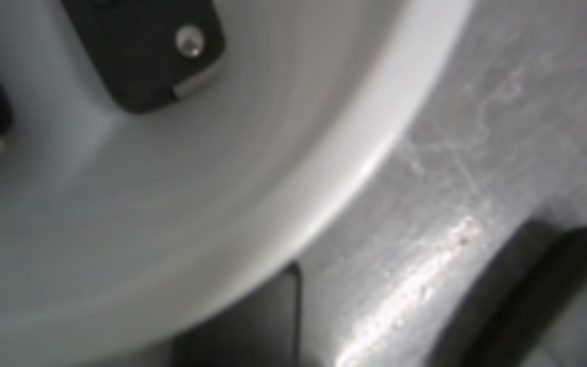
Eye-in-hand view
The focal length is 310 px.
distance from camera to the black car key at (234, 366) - 0.073 metres
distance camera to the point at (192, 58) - 0.080 metres
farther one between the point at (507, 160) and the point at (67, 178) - The point at (507, 160)
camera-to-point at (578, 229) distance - 0.097 metres
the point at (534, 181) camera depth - 0.104 metres
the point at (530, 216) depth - 0.103 metres
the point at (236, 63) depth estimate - 0.092 metres
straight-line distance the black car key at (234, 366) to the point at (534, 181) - 0.100 metres
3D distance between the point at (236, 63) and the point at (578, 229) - 0.104 metres
